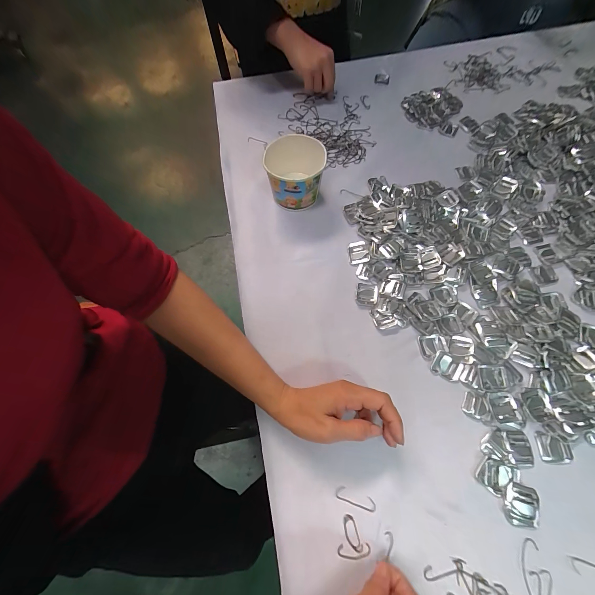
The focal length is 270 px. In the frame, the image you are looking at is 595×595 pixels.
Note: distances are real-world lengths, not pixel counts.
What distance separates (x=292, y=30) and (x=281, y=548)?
0.75 meters

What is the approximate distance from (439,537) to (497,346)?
22.5 cm

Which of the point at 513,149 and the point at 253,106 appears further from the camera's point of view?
the point at 253,106

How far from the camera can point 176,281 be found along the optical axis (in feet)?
1.00

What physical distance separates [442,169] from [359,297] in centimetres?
29.6

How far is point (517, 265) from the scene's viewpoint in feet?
1.27

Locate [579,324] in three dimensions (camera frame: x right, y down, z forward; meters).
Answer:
(0.372, 0.036, 0.350)

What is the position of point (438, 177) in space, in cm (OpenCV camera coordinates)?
(24.5, -20.8, 46.1)

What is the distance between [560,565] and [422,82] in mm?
825

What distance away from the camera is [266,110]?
56.7 centimetres

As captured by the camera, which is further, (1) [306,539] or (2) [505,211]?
(2) [505,211]

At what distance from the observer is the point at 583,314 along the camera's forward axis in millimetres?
359

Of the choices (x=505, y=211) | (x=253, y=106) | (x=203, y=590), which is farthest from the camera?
(x=203, y=590)

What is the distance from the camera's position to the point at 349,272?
15.68 inches

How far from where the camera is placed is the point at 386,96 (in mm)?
574

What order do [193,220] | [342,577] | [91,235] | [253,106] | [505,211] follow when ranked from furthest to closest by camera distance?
[193,220] → [253,106] → [505,211] → [342,577] → [91,235]

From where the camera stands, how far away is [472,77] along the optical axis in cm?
58.7

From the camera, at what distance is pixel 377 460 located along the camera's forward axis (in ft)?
0.99

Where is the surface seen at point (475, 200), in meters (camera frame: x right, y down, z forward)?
(0.288, -0.157, 0.429)

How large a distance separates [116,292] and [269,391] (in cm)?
19.1

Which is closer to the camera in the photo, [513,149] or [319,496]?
[319,496]

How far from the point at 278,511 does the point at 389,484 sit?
4.92 inches

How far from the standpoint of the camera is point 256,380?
0.951 feet
